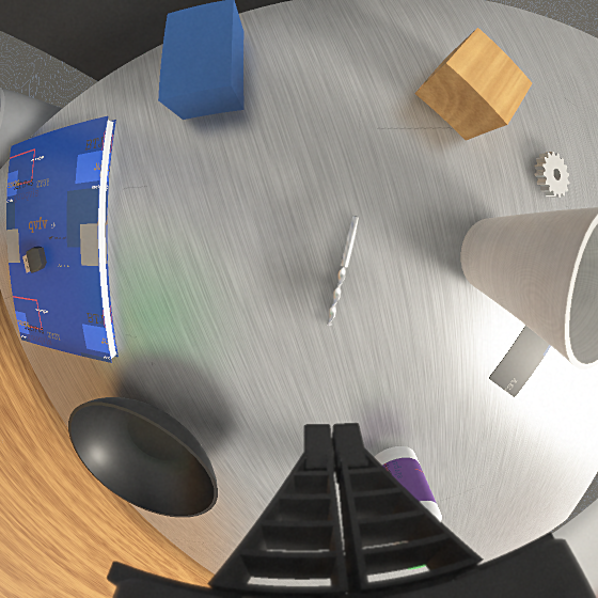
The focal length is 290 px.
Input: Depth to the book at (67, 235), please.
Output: 158 millimetres
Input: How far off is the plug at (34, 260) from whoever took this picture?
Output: 154 millimetres
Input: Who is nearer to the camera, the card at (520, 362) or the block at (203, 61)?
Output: The block
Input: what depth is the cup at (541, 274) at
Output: 91 millimetres
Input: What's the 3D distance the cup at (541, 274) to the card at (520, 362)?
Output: 161 millimetres
